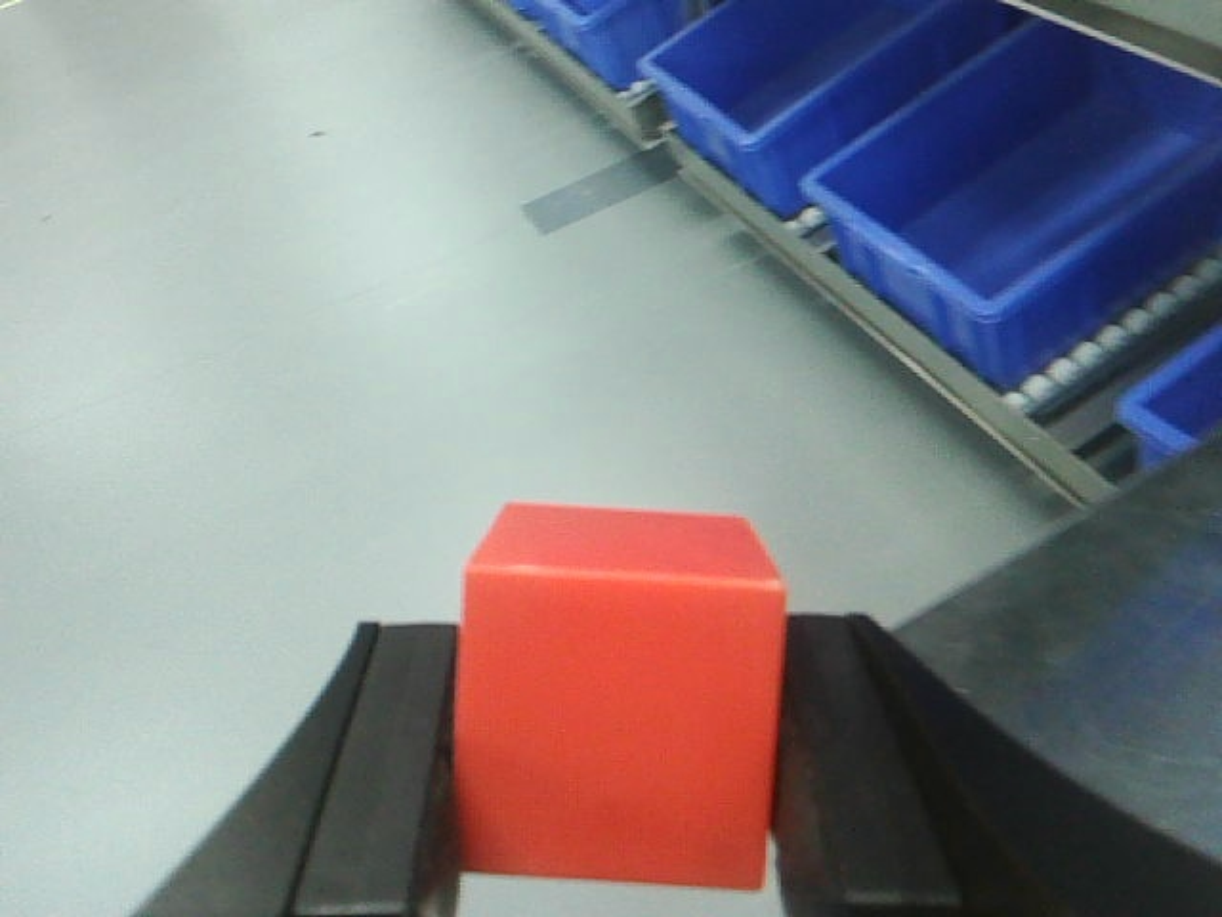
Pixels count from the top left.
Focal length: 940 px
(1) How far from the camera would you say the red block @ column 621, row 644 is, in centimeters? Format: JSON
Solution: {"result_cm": 10.2}
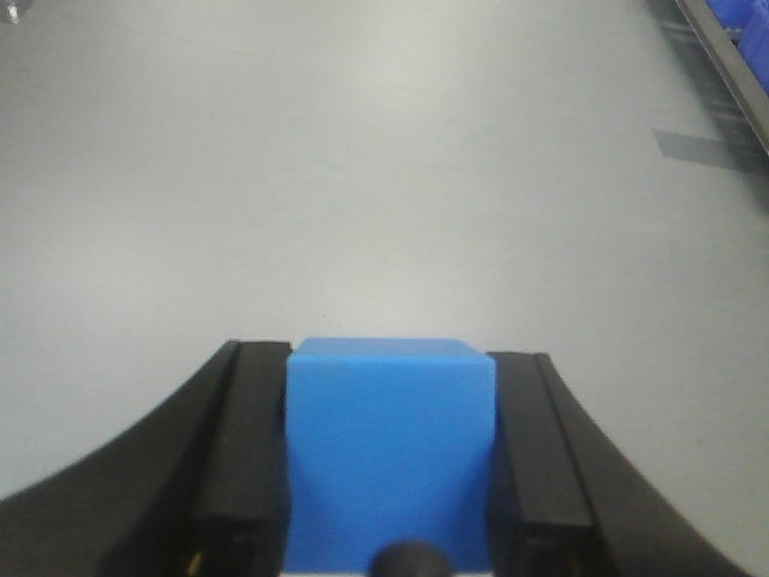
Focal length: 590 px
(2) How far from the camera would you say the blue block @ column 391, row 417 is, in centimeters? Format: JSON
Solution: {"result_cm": 9.4}
